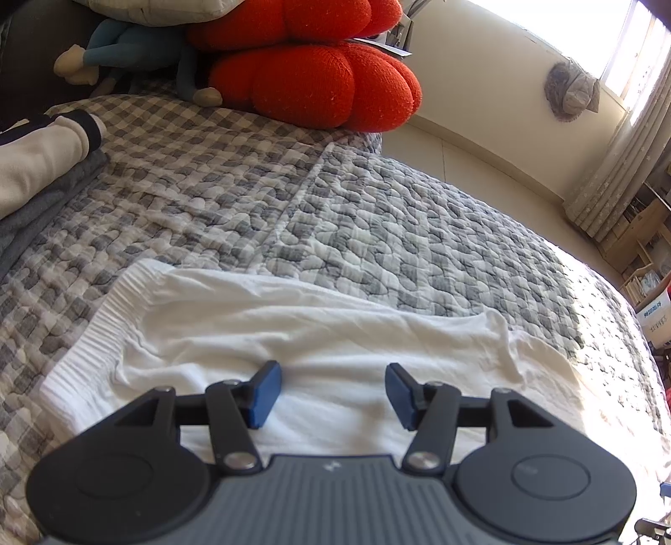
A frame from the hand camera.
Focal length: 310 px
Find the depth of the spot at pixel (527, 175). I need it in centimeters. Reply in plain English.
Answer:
The depth is 186.1 cm.
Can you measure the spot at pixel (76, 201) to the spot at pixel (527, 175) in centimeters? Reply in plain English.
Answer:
Close to 248.9 cm.
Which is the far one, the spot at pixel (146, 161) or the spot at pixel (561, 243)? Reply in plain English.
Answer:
That would be the spot at pixel (561, 243).
